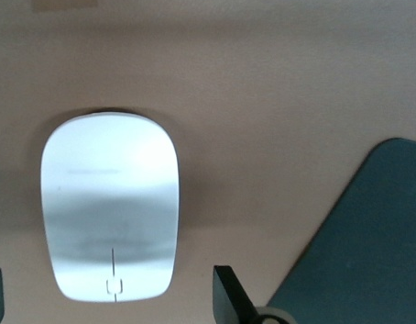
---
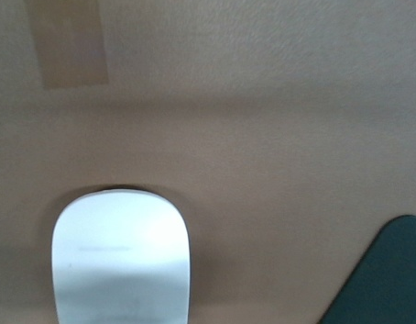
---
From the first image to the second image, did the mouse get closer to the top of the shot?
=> no
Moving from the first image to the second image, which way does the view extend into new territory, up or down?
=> up
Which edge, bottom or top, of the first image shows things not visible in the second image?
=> bottom
